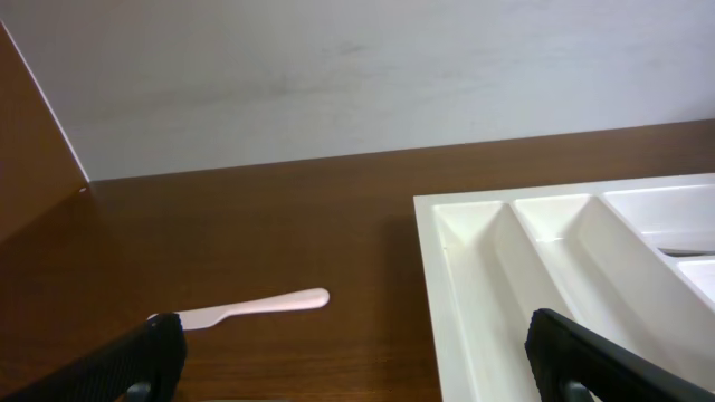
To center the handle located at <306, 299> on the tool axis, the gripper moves 48 mm left and 154 mm down.
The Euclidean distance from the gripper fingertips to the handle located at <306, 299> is 248 mm.
